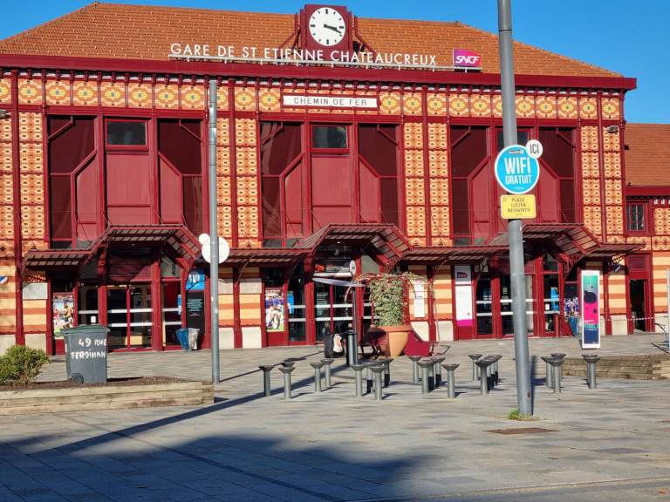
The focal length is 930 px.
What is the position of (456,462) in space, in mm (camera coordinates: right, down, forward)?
(1207, 2098, 9180)

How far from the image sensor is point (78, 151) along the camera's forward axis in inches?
1239

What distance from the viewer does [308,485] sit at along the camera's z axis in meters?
8.17

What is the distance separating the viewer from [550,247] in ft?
118

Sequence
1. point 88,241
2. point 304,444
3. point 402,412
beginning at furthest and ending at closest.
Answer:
point 88,241
point 402,412
point 304,444

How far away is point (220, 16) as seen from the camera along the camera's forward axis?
3719cm

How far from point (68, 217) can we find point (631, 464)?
25.4 meters

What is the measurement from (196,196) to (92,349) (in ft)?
57.0

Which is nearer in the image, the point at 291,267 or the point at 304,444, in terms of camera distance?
the point at 304,444

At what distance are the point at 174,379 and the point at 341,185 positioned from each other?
61.2ft

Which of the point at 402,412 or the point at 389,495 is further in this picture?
the point at 402,412

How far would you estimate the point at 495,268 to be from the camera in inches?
1404

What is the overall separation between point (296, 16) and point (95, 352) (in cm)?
2235

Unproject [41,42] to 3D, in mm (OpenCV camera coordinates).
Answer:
(-10427, -7421, 32875)

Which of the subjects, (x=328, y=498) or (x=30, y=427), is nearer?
(x=328, y=498)

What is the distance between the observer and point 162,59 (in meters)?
33.5

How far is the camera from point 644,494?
758cm

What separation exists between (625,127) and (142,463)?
34.2 m

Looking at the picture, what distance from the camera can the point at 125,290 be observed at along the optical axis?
3194 centimetres

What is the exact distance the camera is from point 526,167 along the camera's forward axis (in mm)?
12297

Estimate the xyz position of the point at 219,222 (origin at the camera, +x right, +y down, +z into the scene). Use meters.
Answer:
(-4.09, -1.00, 32.78)

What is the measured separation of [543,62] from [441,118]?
20.2ft

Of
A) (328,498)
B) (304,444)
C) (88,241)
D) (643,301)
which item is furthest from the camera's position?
(643,301)
